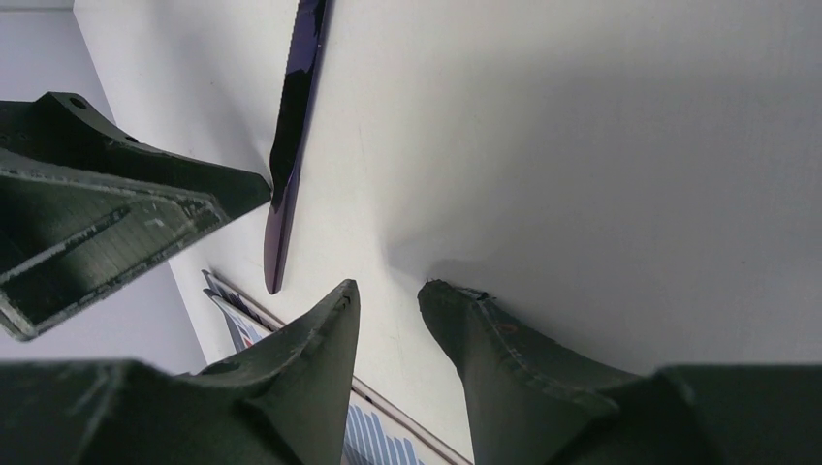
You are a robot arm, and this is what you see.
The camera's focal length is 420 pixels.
[request] Do you need to move left to be aligned with the iridescent blue-purple serrated knife? (Y/N)
[reply] Y
[request] Still short of the iridescent blue-purple serrated knife after the jaws advance 100 millimeters straight ahead? (Y/N)
[reply] N
